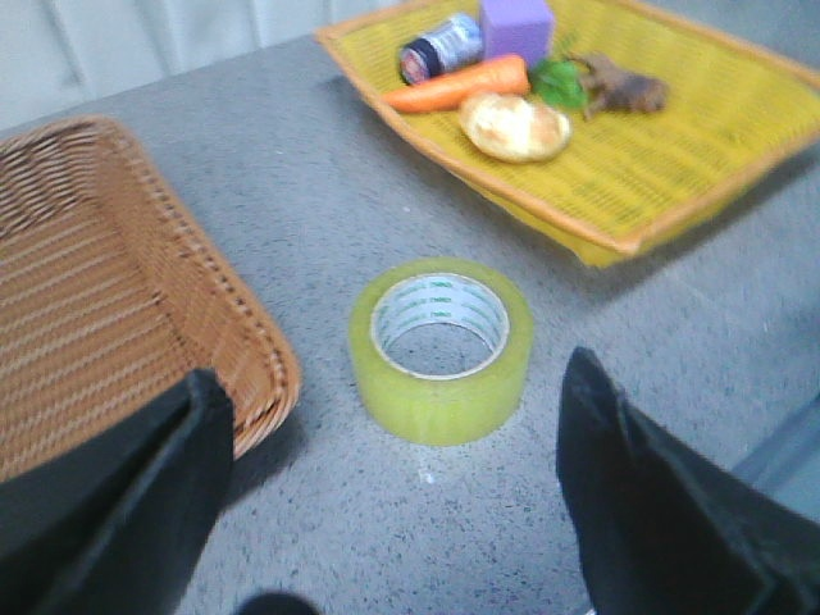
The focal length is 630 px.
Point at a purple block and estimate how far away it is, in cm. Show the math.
Location: (516, 26)
Opposite edges: (482, 33), (551, 33)
Span in pixels = 551 - 482 = 69 px
Real span ≈ 6.5 cm
Depth = focal length · real span / span in pixels = 630 · 6.5 / 69 = 59.3 cm
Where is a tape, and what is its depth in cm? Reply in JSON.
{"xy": [454, 409], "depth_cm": 34.2}
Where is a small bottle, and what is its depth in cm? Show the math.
Location: (449, 48)
Opposite edges: (400, 65), (479, 31)
Span in pixels = √((479 - 400)² + (65 - 31)²) = 86 px
Real span ≈ 8.4 cm
Depth = focal length · real span / span in pixels = 630 · 8.4 / 86 = 61.5 cm
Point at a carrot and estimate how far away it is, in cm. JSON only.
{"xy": [502, 76], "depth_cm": 57.6}
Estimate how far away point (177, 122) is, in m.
0.618
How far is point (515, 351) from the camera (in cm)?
35.6
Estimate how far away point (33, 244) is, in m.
0.483
